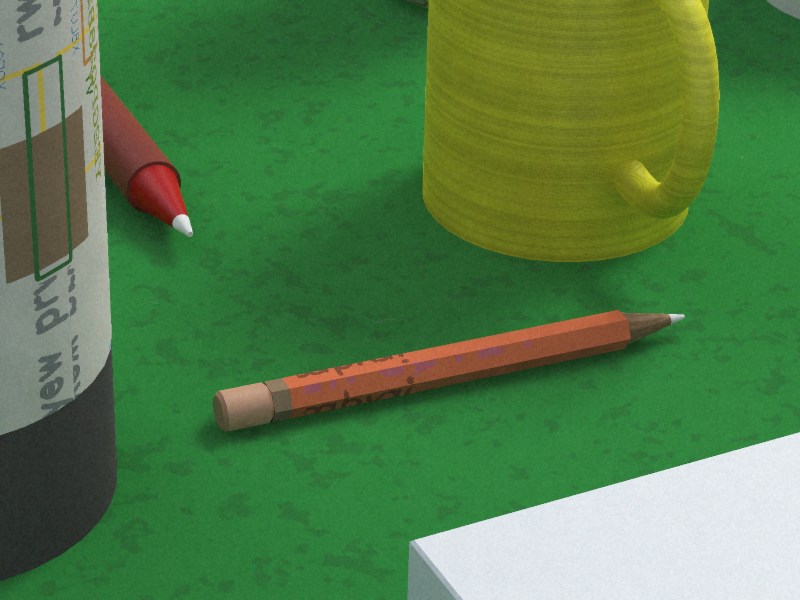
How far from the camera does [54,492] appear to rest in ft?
1.832

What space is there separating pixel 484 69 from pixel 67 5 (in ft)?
0.611

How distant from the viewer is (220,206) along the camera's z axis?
2.342 ft

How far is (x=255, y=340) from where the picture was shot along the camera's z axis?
0.651m

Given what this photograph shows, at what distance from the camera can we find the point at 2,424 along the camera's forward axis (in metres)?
0.539

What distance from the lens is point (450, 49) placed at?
2.221 feet

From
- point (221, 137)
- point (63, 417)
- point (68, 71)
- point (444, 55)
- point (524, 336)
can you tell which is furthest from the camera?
point (221, 137)

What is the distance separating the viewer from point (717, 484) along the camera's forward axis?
0.549 meters

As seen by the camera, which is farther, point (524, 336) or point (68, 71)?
point (524, 336)

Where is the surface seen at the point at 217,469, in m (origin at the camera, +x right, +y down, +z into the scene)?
(-0.045, 0.042, 0.600)

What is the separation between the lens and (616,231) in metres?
0.689

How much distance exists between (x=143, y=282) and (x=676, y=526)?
7.90 inches

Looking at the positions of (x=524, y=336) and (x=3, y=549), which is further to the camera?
(x=524, y=336)

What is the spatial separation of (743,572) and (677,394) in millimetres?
117

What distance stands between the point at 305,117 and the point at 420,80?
0.152ft

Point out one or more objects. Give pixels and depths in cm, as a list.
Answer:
- pencil (432, 368): 62.7 cm

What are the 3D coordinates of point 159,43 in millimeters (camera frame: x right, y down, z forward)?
(-80, -86, 808)

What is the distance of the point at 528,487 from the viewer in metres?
0.596
